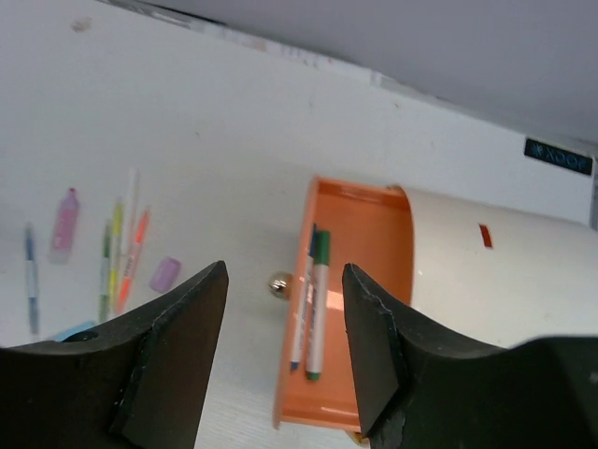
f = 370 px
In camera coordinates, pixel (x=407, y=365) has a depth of 2.5 in.
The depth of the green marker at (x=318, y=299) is 11.9 in.
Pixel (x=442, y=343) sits 2.8 in from the camera.
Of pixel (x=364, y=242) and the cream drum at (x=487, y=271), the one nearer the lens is the cream drum at (x=487, y=271).
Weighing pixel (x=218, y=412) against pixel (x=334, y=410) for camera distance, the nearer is pixel (x=334, y=410).
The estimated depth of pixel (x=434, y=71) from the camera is 21.9 in.
